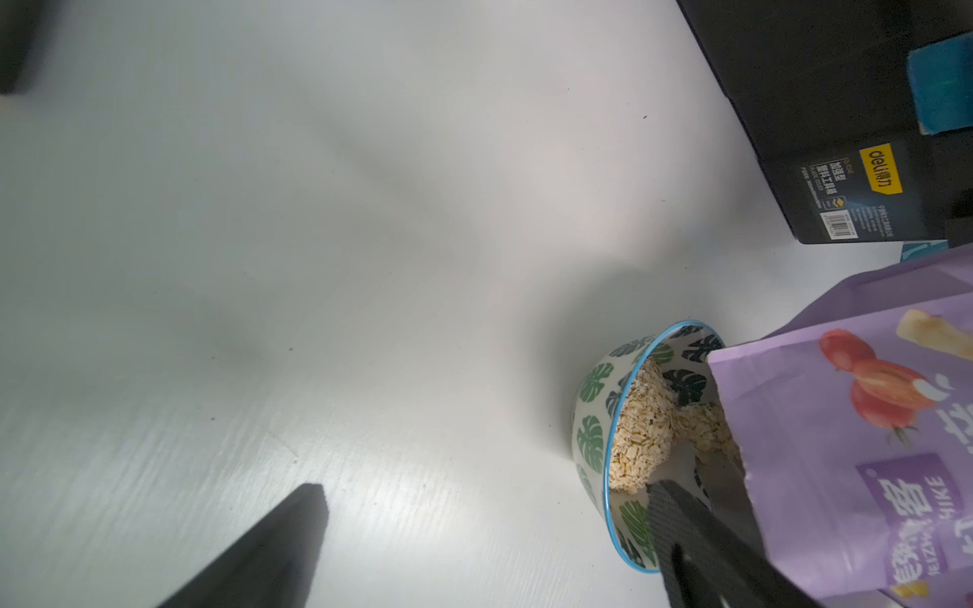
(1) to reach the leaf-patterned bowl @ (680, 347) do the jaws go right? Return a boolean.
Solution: True
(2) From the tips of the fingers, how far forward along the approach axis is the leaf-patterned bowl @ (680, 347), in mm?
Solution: I'd say 105 millimetres.
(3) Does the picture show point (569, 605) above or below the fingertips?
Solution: Point (569, 605) appears below the fingertips in the picture.
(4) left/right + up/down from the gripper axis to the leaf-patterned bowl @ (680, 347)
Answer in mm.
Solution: It's 115 millimetres to the right and 24 millimetres down.
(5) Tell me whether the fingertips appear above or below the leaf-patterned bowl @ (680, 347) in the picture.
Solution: In the picture, the fingertips are below the leaf-patterned bowl @ (680, 347).
